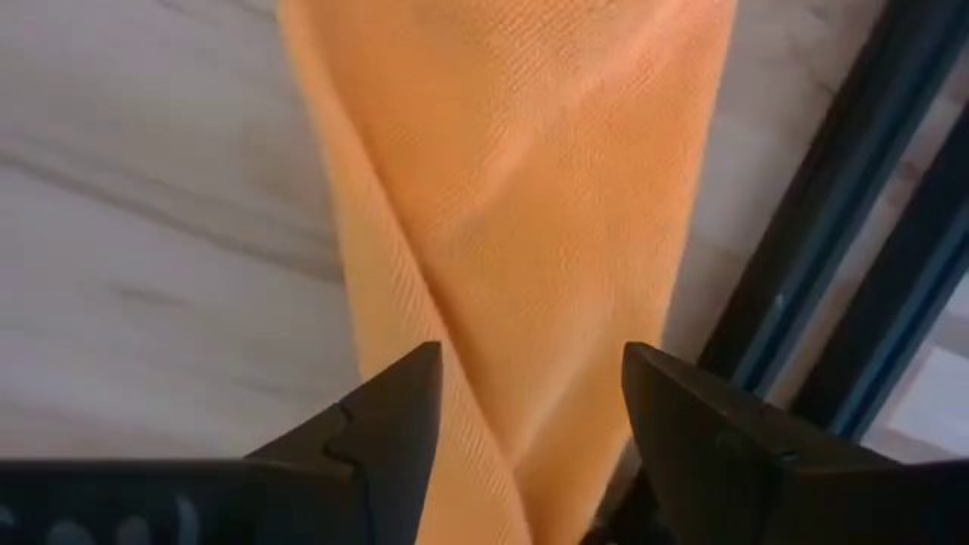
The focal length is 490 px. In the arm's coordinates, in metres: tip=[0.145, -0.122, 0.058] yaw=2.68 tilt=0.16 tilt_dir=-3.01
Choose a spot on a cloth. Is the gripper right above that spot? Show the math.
Cloth: pixel (515, 197)
Spot straight below the gripper: (493, 281)
Offset right in the image ~ 0.007 m
Offset up in the image ~ 0.028 m
Image right, in the arm's axes = (cos(yaw), sin(yaw)) = (cos(2.68), sin(2.68)) = (-0.895, 0.445)
Image up, in the arm's axes = (-sin(yaw), cos(yaw)) = (-0.445, -0.895)
Move = offset right * image right + offset up * image up = 0.007 * (-0.895, 0.445) + 0.028 * (-0.445, -0.895) = (-0.019, -0.022) m
New position = tip + move = (0.145, -0.122) + (-0.019, -0.022) = (0.126, -0.144) m
Length of the move = sqrt((-0.019)**2 + (-0.022)**2) = 0.029 m
Lined up (within 0.02 m)? 0.029 >= 0.02, so no
